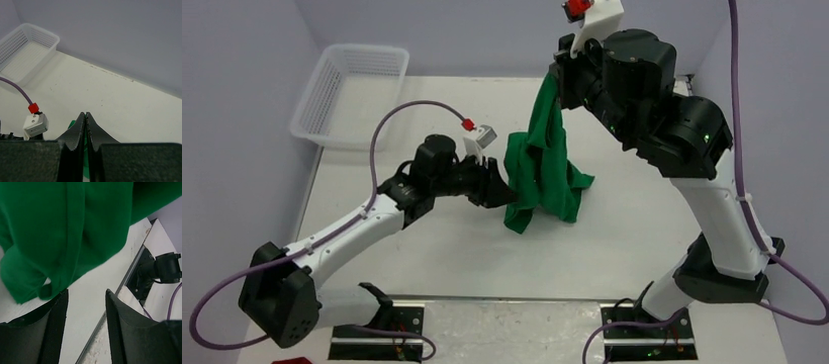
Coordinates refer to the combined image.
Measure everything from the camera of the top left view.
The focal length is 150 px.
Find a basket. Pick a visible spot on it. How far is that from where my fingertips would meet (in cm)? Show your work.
Where the fingertips would meet: at (85, 111), depth: about 14.9 cm
Basket: at (19, 53), depth: about 85.8 cm
Forward = object depth - fingertip depth = 85.8 - 14.9 = 70.9 cm
Right of the fingertips: about -38.8 cm
Down from the fingertips: about -24.8 cm
Distance = sqrt(forward^2 + right^2 + down^2) = sqrt(70.9^2 + (-38.8)^2 + (-24.8)^2) = 84.5 cm
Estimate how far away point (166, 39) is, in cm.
55.9
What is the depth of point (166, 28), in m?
0.528
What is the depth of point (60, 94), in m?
0.734
